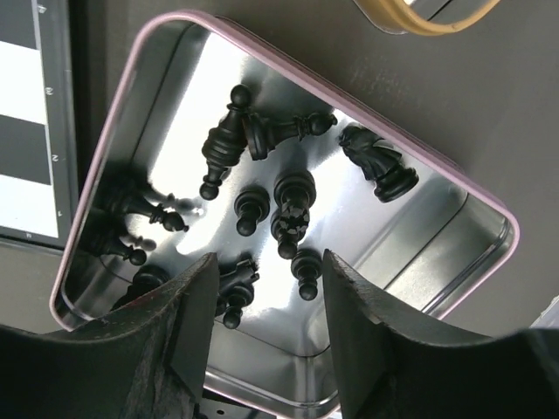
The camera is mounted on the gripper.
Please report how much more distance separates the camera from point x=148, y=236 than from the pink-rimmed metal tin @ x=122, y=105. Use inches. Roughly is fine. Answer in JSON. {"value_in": 3}
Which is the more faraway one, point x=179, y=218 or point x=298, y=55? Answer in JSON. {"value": "point x=179, y=218"}
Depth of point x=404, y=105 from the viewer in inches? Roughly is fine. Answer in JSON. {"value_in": 7}
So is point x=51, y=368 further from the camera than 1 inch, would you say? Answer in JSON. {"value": true}
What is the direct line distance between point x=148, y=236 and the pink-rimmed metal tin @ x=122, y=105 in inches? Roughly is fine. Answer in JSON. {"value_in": 4}
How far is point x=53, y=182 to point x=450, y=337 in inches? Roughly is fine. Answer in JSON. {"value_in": 8}
